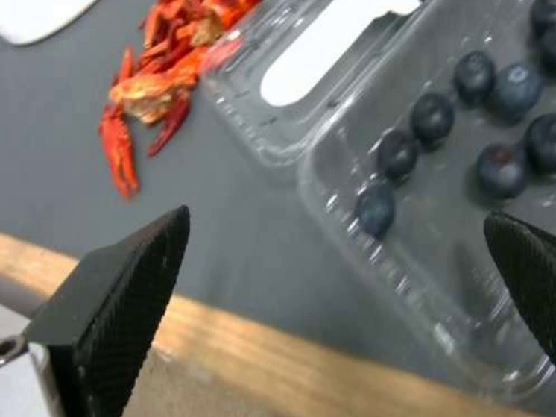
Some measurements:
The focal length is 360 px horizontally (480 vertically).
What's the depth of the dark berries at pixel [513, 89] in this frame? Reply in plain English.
Approximately 15.4 cm.

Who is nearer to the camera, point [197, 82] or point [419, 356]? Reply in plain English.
It looks like point [419, 356] is nearer.

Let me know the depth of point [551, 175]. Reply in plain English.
About 14.0 cm from the camera.

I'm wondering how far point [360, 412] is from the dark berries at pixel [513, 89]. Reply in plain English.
Best guess: 12.5 cm.

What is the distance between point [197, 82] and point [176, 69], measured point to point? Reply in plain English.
Around 1.6 cm, point to point.

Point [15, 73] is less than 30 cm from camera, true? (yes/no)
No

